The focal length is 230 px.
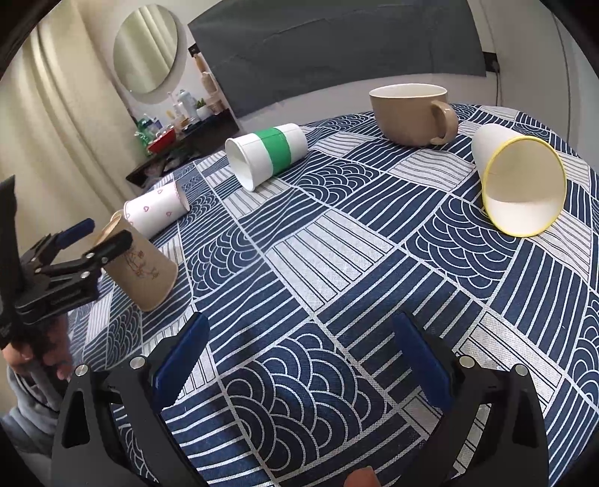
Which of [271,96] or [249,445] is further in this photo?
[271,96]

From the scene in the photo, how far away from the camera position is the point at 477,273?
111mm

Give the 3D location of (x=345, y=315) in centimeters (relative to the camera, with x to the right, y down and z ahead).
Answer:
(2.7, 3.9, 13.0)

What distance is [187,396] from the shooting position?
4.75 inches

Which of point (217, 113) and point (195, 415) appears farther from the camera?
point (217, 113)

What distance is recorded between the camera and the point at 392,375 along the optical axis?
0.316ft

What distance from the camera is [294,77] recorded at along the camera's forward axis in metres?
0.760

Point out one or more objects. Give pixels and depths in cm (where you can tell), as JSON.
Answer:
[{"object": "tan mug", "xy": [411, 112], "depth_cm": 19.0}, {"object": "yellow-rimmed cup", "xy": [520, 187]}]

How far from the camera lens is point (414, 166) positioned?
0.680 feet

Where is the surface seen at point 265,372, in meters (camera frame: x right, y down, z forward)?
(-0.019, 0.072, 0.121)

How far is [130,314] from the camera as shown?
0.205 meters

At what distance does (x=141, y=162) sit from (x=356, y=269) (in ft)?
4.872

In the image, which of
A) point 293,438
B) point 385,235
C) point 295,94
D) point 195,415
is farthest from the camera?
point 295,94

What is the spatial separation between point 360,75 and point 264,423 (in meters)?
0.999

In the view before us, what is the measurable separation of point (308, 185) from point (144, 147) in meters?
1.386

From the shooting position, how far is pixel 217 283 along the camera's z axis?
0.619 ft

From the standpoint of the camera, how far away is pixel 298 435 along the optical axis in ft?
0.292

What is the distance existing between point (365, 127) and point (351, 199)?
19.6 cm
